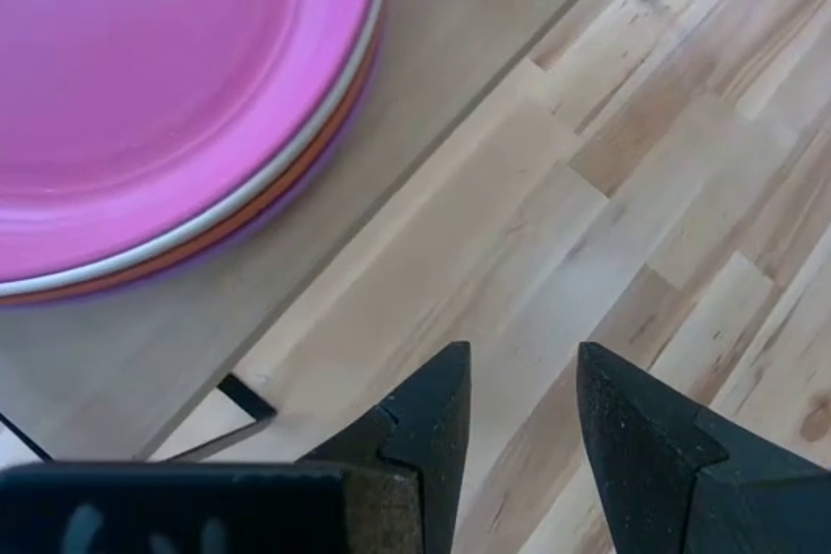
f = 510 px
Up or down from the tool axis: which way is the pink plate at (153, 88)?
Up
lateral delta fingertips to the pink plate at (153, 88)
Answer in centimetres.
10.5 cm left
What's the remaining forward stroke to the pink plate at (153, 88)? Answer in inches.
Approximately 2.2 in
